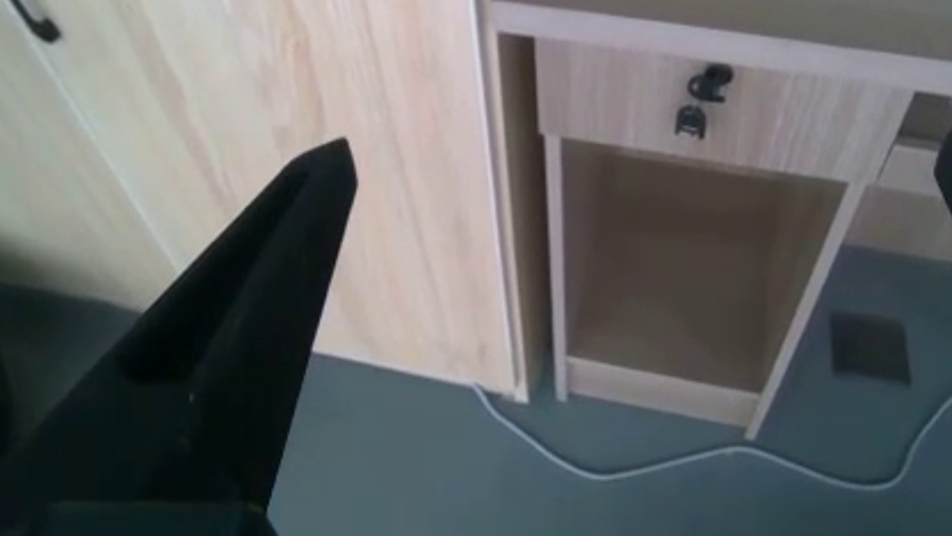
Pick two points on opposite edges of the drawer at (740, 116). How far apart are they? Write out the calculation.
Actual size ≈ 28.1 cm
Endpoints: (540, 89), (893, 137)
Size in the image = √((893 - 540)² + (137 - 89)²) = 356 px
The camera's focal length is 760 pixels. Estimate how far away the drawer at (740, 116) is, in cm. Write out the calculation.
Depth = focal length · actual size / size in the image = 760 · 28.1 / 356 = 60.0 cm
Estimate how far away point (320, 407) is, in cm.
104.5
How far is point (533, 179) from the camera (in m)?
0.775
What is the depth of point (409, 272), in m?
0.837
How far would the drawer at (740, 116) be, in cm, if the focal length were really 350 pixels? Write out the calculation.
Depth = focal length · actual size / size in the image = 350 · 28.1 / 356 = 27.6 cm
